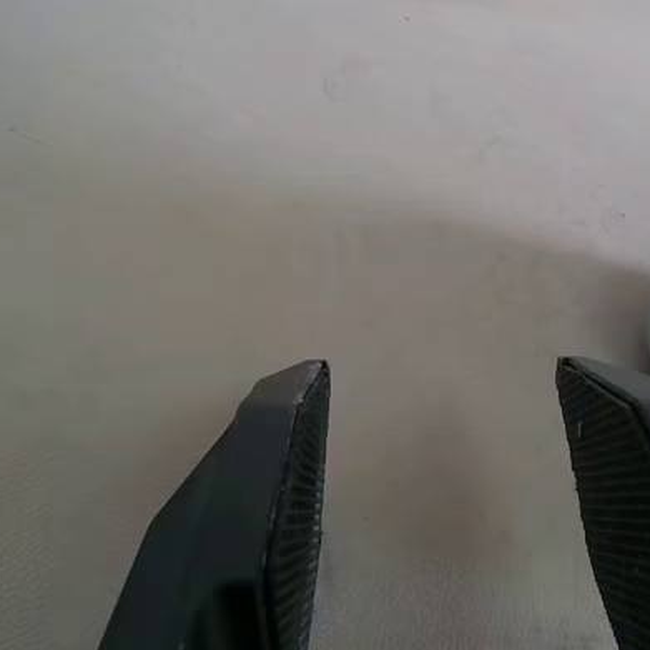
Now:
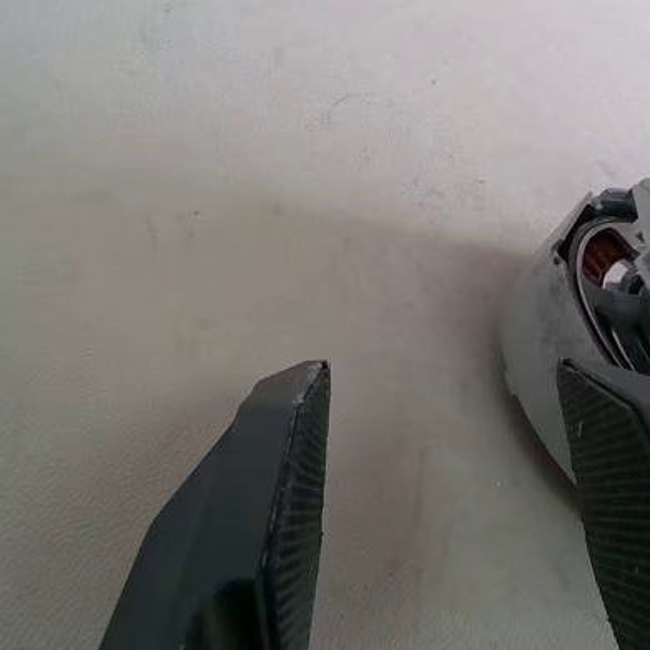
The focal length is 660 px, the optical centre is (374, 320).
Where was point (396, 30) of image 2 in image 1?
[539, 87]
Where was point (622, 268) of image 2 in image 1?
out of view
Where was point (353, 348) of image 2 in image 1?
[510, 343]
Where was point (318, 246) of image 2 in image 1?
[475, 260]
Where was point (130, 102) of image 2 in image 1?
[315, 140]
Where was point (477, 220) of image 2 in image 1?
[621, 247]
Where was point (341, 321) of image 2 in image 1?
[498, 321]
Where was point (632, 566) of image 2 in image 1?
on the gripper
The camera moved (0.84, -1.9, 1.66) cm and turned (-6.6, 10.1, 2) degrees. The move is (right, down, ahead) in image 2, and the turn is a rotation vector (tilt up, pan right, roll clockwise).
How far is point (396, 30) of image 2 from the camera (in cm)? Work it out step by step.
Match in image 1: (539, 87)
Lens distortion: small
With the camera's turn undone = (539, 87) rotated by (6.6, -10.1, -2) degrees = (415, 1)
Disparity in y = 1 - 30 = -29 px
Pixels from centre = 1 - 320 = -319 px
Depth = (focal length · move down - pixels from centre · move ahead) / disparity = (660 · (-1.9) - (-319) · 1.66) / (-29) = (-1254 - (-529.54)) / (-29) = -724.46 / (-29) = 25.0 cm
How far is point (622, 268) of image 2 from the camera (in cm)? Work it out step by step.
Match in image 1: out of view, so can't triangulate
Depth by eye ≈ 14.1 cm
